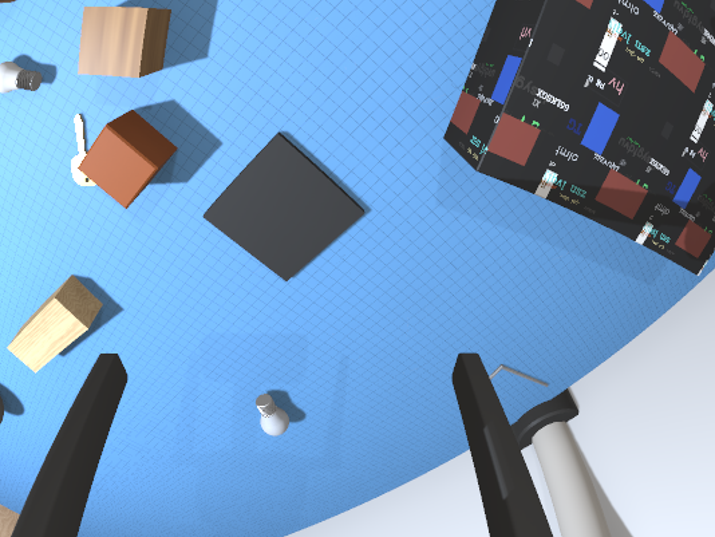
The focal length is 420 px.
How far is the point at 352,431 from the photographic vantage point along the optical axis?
433 millimetres

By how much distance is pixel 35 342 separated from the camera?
0.289 meters

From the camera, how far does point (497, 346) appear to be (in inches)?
14.84

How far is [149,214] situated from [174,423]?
0.841 ft

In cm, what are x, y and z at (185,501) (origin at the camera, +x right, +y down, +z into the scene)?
(-25.5, 34.9, 51.9)

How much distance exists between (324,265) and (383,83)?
0.140 m

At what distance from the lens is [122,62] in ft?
0.599

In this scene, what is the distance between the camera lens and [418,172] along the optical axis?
27.9 centimetres

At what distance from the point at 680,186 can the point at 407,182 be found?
0.640 ft

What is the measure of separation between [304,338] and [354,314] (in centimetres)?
4.9

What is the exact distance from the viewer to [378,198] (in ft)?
0.942

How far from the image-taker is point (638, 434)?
35.6 centimetres

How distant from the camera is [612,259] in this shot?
1.090 ft

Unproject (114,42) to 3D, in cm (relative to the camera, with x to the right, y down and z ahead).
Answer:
(-12.7, -12.6, 17.5)
